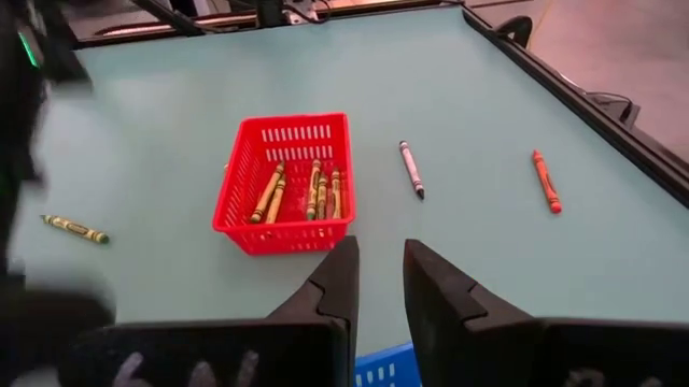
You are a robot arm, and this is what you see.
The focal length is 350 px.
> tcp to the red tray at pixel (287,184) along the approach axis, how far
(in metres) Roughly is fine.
About 0.27m, forward only.
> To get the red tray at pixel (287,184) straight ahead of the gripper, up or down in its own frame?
It's down in the gripper's frame.
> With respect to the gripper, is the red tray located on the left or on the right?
Hmm, left.
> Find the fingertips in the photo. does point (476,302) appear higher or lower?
In the photo, point (476,302) appears lower than the fingertips.
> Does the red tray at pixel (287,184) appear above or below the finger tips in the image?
The red tray at pixel (287,184) appears above the finger tips in the image.
